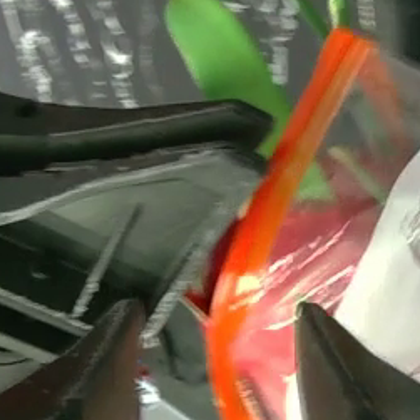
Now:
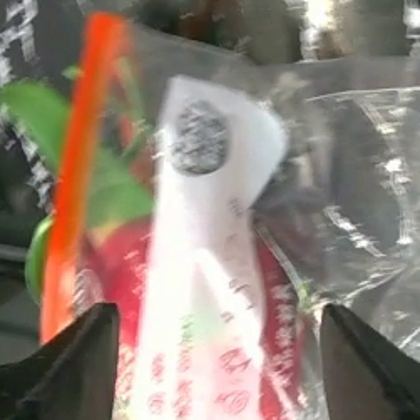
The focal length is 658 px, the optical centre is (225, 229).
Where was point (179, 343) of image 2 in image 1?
out of view
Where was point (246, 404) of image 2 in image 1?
out of view
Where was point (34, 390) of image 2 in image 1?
on the gripper
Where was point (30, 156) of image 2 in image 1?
hidden
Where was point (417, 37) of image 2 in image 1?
out of view
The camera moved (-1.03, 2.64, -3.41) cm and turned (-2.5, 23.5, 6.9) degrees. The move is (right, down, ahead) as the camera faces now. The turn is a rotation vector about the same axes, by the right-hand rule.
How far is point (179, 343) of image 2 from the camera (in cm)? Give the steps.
In image 1: out of view, so can't triangulate
Depth by eye ≈ 24.4 cm
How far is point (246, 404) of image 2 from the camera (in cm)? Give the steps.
In image 1: out of view, so can't triangulate
Depth by eye ≈ 26.0 cm
